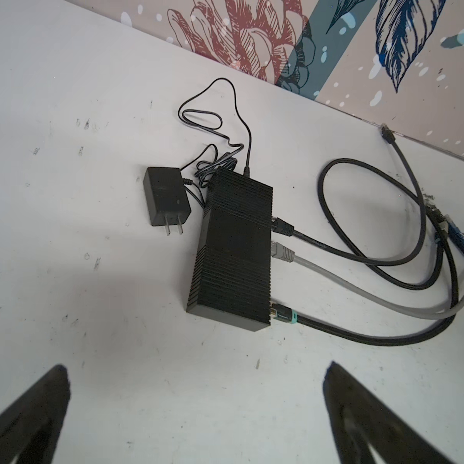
Is the gripper to the left or right of the adapter in the image?
=> right
If the goal is clearance from the switch, is the correct sideways move for the gripper right or left?
=> left
If the gripper moves 300 millimeters straight forward, do its fingertips undershoot the position level with the adapter?
=> no
